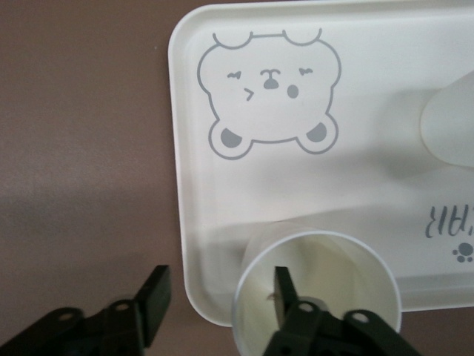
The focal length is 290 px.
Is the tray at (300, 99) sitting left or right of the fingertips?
Right
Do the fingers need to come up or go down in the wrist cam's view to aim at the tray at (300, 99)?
Up
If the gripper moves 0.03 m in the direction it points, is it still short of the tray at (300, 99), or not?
Yes
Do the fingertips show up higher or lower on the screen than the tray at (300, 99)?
Lower
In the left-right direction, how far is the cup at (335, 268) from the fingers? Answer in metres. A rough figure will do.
0.08 m to the right
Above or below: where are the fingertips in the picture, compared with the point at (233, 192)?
Below
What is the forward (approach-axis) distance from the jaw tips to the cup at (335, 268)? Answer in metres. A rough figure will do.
0.03 m
